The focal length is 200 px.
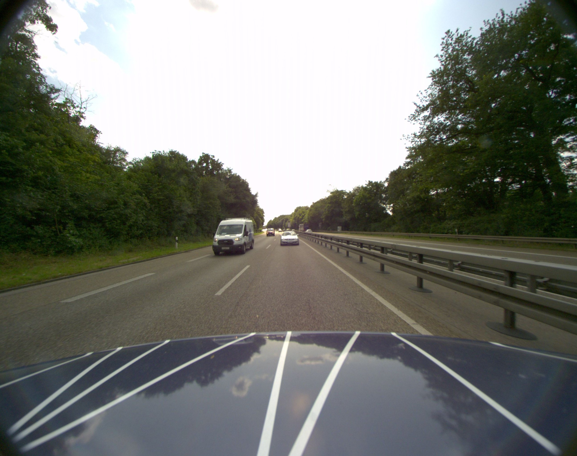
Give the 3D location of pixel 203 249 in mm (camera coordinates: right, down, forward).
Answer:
(-8071, 1821, 19039)

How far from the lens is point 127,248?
1399cm

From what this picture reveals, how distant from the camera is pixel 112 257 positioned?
40.9 feet

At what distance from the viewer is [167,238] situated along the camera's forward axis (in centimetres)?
1960

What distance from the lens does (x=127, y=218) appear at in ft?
49.0

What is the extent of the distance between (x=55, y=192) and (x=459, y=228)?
117ft

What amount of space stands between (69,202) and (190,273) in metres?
10.1

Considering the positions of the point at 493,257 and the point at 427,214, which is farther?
the point at 427,214

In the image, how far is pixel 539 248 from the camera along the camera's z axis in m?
14.0

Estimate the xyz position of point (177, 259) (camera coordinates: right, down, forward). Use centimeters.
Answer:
(-706, 183, 1270)

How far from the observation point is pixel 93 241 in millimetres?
12083

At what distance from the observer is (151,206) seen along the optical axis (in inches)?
696

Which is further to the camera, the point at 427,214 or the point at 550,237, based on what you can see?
the point at 427,214

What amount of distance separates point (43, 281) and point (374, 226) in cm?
4549

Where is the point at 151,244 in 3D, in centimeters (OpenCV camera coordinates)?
(-1164, 120, 1702)

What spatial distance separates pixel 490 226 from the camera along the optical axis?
19.5 m

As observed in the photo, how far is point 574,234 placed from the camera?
46.3 ft

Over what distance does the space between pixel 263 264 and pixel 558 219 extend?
22562 millimetres

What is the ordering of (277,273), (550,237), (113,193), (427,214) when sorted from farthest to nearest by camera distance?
1. (427,214)
2. (550,237)
3. (113,193)
4. (277,273)

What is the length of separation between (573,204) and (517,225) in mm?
3957

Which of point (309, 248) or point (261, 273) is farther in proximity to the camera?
point (309, 248)

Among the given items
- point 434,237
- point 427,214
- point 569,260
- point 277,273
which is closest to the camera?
point 277,273

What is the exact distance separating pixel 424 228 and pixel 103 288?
3347 centimetres
